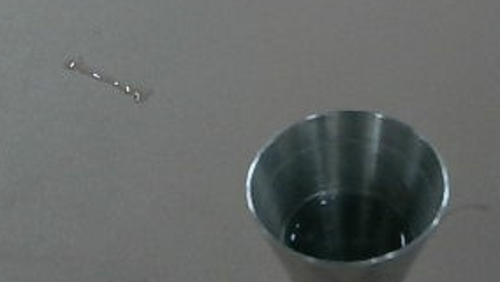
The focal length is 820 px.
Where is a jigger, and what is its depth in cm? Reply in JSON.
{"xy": [349, 189], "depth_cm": 21.8}
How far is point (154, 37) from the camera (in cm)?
41.7
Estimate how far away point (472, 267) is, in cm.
31.0
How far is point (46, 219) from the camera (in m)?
0.33
